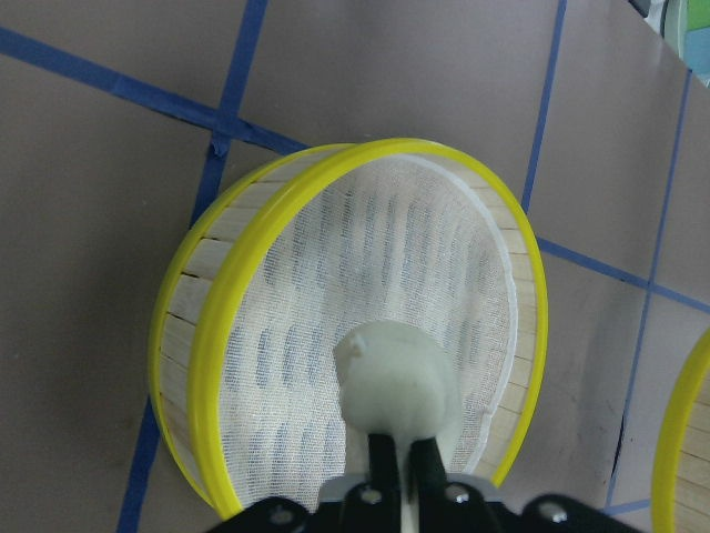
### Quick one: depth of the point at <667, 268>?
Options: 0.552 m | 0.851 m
0.552 m

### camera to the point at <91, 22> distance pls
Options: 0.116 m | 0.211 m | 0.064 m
0.211 m

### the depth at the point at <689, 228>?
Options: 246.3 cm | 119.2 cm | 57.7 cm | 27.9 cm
57.7 cm

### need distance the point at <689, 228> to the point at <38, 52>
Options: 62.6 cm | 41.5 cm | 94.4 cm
62.6 cm

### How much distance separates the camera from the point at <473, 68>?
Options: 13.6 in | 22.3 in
13.6 in

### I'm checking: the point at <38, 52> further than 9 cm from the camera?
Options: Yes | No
Yes

